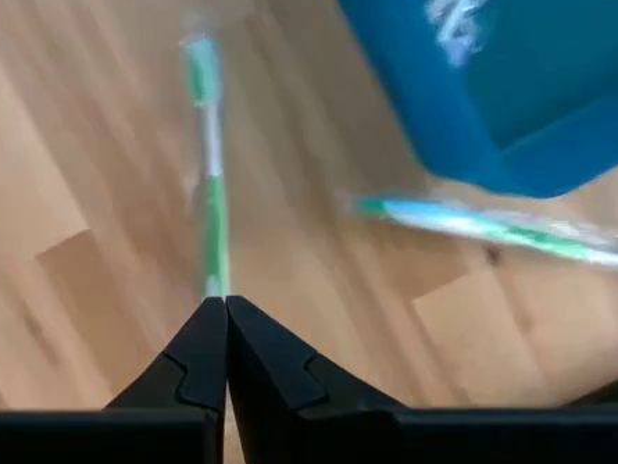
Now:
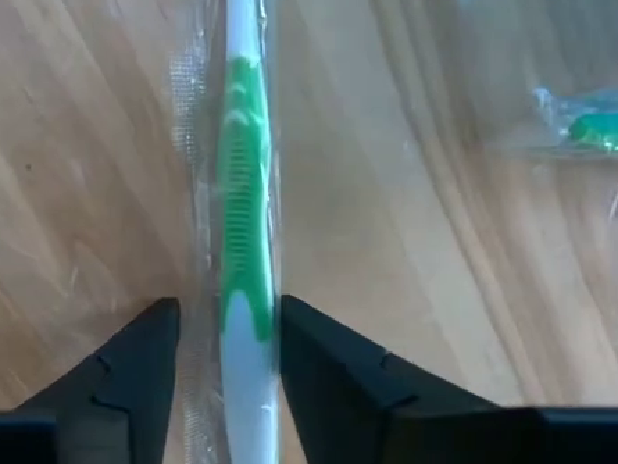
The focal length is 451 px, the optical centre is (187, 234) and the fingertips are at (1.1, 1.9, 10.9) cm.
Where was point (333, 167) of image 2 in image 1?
[256, 215]
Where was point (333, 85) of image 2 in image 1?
[255, 182]
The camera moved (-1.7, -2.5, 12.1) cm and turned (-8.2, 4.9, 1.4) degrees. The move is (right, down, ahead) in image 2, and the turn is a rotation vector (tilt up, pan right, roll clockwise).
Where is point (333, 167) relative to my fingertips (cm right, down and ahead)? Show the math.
Match in image 1: (256, 215)
Lens distortion: small
With the camera's turn undone = (256, 215) rotated by (8.2, -4.9, -1.4) degrees = (216, 149)
Parallax in x = 216 - 333 = -117 px
Pixels from centre = 216 - 187 = 29 px
Depth = (focal length * move right - pixels from centre * move ahead) / parallax = (451 * (-1.7) - 29 * 12.1) / (-117) = (-766.7 - 350.9) / (-117) = -1117.6 / (-117) = 9.6 cm
Right of the camera = (x - centre x) * depth / focal length = (333 - 187) * 9.6 / 451 = 3.1 cm
Down from the camera = (y - centre y) * depth / focal length = (167 - 234) * 9.6 / 451 = -1.4 cm
Offset = (right, down, depth) - fingertips = (3.1, -1.4, 9.6) - (1.1, 1.9, 10.9) = (2.0, -3.3, -1.3) cm
Between the fingers? no
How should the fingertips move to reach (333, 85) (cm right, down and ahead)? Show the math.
Match in image 1: (255, 182)
Lens distortion: small
With the camera's turn undone = (255, 182) rotated by (8.2, -4.9, -1.4) degrees = (215, 115)
Parallax in x = 215 - 333 = -118 px
Pixels from centre = 215 - 187 = 28 px
Depth = (focal length * move right - pixels from centre * move ahead) / parallax = (451 * (-1.7) - 28 * 12.1) / (-118) = (-766.7 - 338.8) / (-118) = -1105.5 / (-118) = 9.4 cm
Right of the camera = (x - centre x) * depth / focal length = (333 - 187) * 9.4 / 451 = 3.0 cm
Down from the camera = (y - centre y) * depth / focal length = (85 - 234) * 9.4 / 451 = -3.1 cm
Offset = (right, down, depth) - fingertips = (3.0, -3.1, 9.4) - (1.1, 1.9, 10.9) = (1.9, -5.0, -1.5) cm
Between the fingers? no
